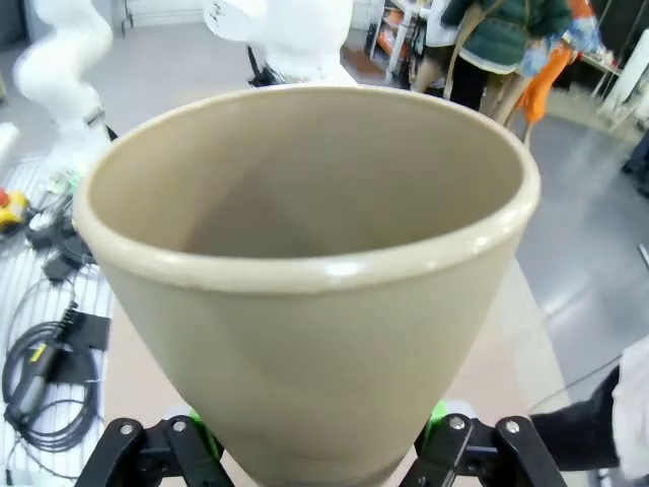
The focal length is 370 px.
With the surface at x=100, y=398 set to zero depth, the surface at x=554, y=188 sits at 72.0 inches.
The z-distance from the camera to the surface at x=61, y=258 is 24.4 inches.
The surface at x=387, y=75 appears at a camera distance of 109.9 inches.
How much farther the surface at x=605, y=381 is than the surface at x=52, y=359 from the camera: 6.0 inches.
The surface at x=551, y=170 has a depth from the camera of 97.0 inches.
